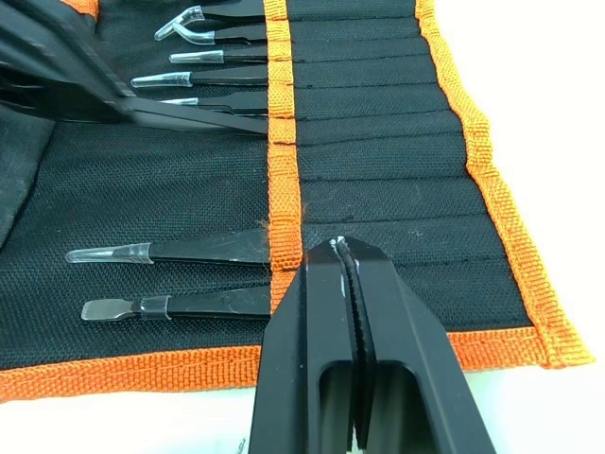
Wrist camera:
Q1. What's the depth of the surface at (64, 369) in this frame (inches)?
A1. About 3.9 in.

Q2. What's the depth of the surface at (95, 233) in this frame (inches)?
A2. About 4.7 in.

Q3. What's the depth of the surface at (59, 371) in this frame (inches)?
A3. About 3.9 in.

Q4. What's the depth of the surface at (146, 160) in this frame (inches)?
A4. About 5.3 in.

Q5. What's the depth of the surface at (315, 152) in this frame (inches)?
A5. About 5.3 in.

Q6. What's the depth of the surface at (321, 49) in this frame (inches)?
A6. About 6.6 in.

